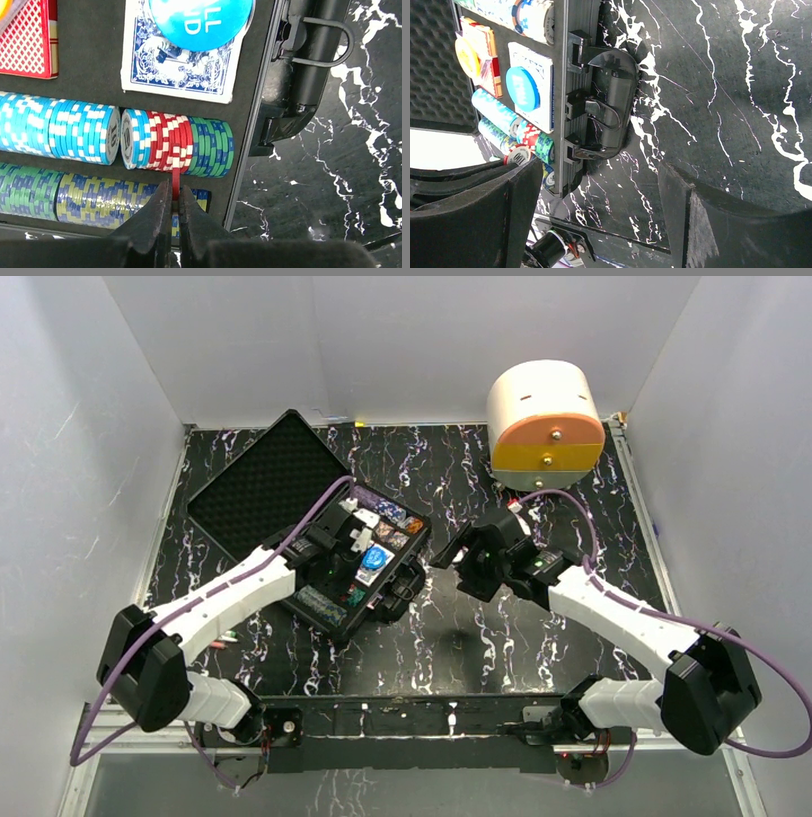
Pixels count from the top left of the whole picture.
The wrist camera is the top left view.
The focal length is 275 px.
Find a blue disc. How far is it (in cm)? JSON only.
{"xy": [201, 20], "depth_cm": 13.1}
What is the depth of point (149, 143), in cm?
16.6
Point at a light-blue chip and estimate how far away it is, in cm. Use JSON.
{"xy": [113, 129], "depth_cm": 17.3}
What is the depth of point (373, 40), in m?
0.199
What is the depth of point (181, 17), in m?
0.131
